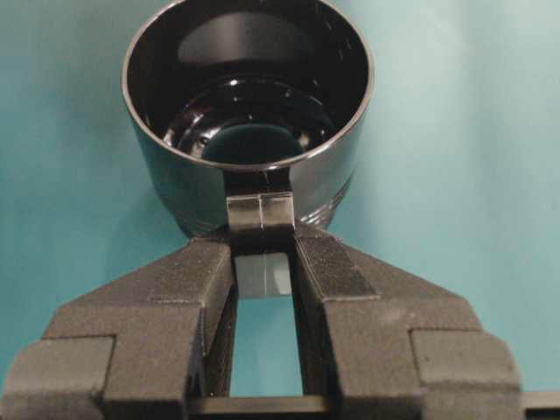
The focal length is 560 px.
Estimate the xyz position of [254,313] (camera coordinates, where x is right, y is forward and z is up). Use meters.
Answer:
(-0.006, 0.199, -0.038)

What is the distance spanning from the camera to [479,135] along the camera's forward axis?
212mm

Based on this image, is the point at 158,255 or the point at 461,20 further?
the point at 461,20

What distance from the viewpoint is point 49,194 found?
214mm

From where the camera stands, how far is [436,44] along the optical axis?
22.3cm

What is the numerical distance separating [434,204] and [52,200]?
145 millimetres

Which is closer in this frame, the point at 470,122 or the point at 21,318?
the point at 21,318

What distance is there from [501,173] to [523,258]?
0.106 feet

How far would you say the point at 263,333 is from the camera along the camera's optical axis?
0.197m

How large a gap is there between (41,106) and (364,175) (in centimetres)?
13.2

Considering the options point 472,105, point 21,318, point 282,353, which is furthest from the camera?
point 472,105

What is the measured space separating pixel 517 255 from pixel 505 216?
15mm

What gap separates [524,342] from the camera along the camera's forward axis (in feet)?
0.295

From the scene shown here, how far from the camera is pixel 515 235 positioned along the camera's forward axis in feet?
0.660

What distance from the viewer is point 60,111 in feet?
0.732

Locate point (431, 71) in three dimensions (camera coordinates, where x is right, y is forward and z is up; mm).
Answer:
(64, 220, 54)

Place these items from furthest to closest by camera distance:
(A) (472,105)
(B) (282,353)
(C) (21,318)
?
1. (A) (472,105)
2. (B) (282,353)
3. (C) (21,318)

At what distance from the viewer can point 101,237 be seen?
0.208m

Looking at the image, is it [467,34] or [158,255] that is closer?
[158,255]

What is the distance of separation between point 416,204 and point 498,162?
35 millimetres

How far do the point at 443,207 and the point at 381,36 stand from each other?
75 mm

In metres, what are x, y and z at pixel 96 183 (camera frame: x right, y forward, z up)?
(-0.067, 0.214, 0.009)

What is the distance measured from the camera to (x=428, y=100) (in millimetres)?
217
